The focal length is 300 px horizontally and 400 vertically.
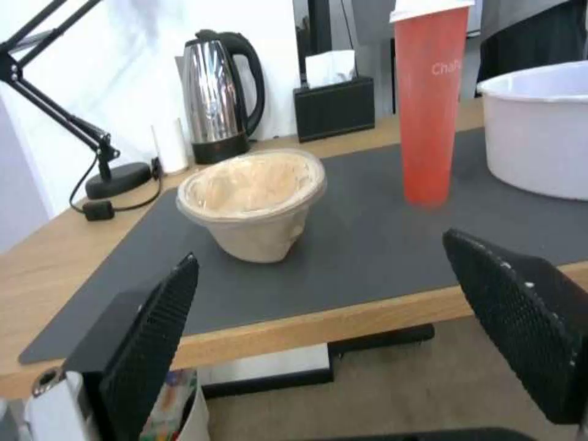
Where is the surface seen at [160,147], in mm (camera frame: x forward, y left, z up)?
(715, 328, 138)

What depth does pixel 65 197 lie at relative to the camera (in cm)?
96.4

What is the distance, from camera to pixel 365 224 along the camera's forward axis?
378 millimetres

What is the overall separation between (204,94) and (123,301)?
700mm

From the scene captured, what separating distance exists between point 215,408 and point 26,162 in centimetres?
92.8

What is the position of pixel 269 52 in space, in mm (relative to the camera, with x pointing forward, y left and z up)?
(838, 75, 361)

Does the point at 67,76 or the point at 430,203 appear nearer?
the point at 430,203

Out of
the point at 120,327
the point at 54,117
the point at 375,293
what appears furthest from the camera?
the point at 54,117

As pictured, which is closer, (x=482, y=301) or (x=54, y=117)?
(x=482, y=301)

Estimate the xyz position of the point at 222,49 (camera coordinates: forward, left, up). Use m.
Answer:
(0.728, 0.181, 0.319)

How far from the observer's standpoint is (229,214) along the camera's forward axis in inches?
11.02

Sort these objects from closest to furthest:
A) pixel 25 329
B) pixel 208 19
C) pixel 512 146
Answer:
pixel 25 329 → pixel 512 146 → pixel 208 19

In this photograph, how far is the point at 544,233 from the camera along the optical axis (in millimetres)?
303

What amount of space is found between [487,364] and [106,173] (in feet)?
4.77

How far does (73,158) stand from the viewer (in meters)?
0.92

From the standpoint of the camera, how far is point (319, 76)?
80.1 cm

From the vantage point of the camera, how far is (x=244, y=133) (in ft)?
2.63

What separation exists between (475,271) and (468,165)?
0.45 meters

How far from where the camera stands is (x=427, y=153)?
36.2 centimetres

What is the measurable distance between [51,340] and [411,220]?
399mm

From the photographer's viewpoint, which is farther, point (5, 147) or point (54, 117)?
point (5, 147)

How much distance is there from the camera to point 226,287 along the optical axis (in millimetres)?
317

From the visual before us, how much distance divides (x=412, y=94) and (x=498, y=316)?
0.991ft
